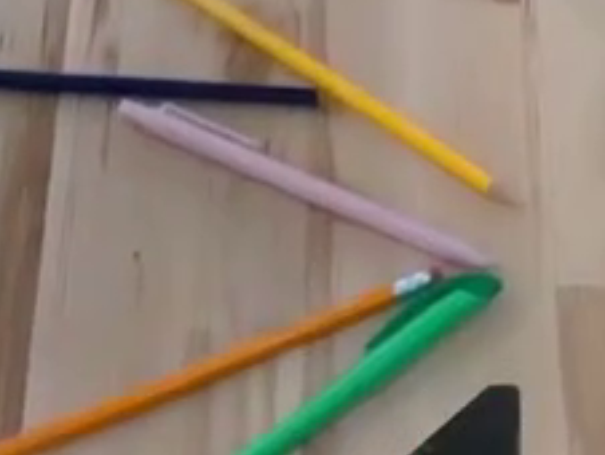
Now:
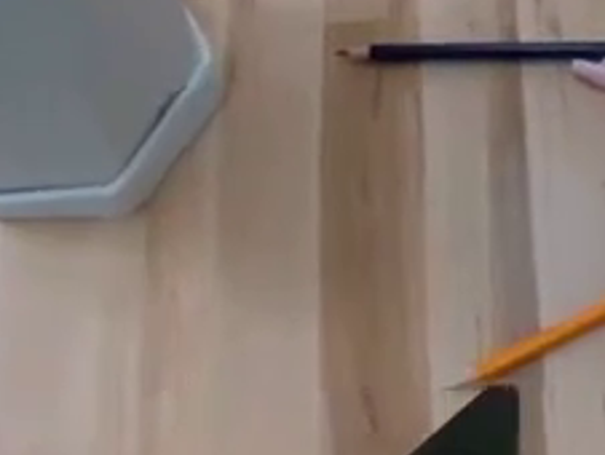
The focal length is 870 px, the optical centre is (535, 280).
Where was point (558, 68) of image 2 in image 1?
[106, 109]
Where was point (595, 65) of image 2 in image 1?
[152, 112]
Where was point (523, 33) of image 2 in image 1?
[69, 62]
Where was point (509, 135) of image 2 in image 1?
[27, 183]
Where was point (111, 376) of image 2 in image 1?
out of view
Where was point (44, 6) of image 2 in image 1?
out of view
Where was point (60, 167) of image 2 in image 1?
out of view
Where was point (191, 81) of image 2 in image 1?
out of view
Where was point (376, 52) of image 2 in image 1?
out of view
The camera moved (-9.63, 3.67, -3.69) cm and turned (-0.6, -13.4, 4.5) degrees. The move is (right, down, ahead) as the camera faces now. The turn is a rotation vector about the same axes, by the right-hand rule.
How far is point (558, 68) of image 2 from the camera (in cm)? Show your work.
Same point in image 1: (106, 109)
Lens distortion: small
Corrected for the turn = (106, 109) rotated by (0.6, 13.4, -4.5) degrees = (325, 138)
Disparity in x = 325 - 558 = -233 px
Pixels from centre = 325 - 535 = -210 px
Depth = (focal length × move right - pixels from centre × move ahead) / disparity = (870 × (-9.63) - (-210) × (-3.69)) / (-233) = (-8378.1 - 774.9) / (-233) = -9153 / (-233) = 39.3 cm
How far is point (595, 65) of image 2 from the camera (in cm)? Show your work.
Same point in image 1: (152, 112)
Lens distortion: small
Corrected for the turn = (152, 112) rotated by (0.6, 13.4, -4.5) degrees = (364, 136)
Disparity in x = 364 - 595 = -231 px
Pixels from centre = 364 - 535 = -171 px
Depth = (focal length × move right - pixels from centre × move ahead) / disparity = (870 × (-9.63) - (-171) × (-3.69)) / (-231) = (-8378.1 - 630.99) / (-231) = -9009.09 / (-231) = 39.0 cm
